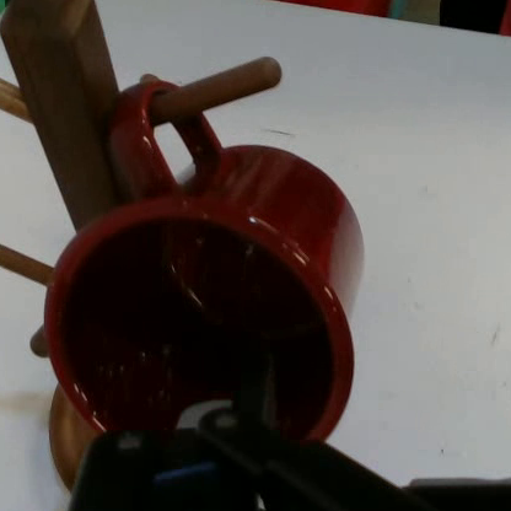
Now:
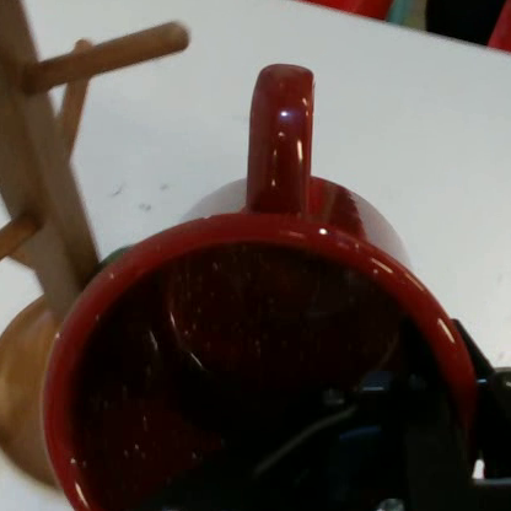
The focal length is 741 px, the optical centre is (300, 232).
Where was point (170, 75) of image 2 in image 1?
hidden
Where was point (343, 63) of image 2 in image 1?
[363, 64]
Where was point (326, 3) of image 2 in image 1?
[333, 4]
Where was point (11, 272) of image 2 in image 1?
hidden
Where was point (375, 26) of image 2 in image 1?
[390, 24]
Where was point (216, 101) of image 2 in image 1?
[242, 115]
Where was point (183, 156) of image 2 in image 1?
hidden
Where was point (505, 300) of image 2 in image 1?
out of view
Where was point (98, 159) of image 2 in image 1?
hidden
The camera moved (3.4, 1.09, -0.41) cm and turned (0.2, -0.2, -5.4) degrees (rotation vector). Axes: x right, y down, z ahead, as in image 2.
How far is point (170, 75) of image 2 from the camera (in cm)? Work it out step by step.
In image 1: hidden, so can't triangulate
Depth by eye ~ 65.4 cm
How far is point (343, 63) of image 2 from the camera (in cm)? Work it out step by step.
In image 1: (363, 64)
Lens distortion: small
Without the rotation = (363, 64) rotated by (-0.2, 0.2, 5.4) degrees = (381, 73)
Parallax in x = 381 - 343 = 38 px
Pixels from centre = 381 - 300 = 81 px
Depth = (focal length * move right - pixels from centre * move ahead) / parallax = (741 * 3.4 - 81 * (-0.41)) / 38 = (2519.4 - (-33.21)) / 38 = 2552.61 / 38 = 67.2 cm
